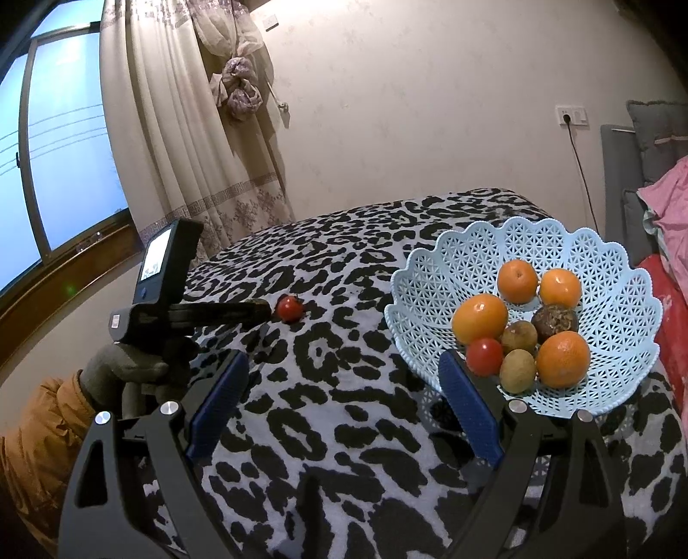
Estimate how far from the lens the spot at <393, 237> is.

approx. 15.7 in

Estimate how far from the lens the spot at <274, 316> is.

approx. 12.4 in

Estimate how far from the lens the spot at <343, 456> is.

approx. 5.6 in

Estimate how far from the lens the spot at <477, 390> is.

approx. 3.1 in

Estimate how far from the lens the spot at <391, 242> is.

approx. 15.0 in

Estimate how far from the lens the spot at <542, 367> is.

approx. 4.7 in

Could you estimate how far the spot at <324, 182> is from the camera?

approx. 51.1 in

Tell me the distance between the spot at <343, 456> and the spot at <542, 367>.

approx. 5.3 in

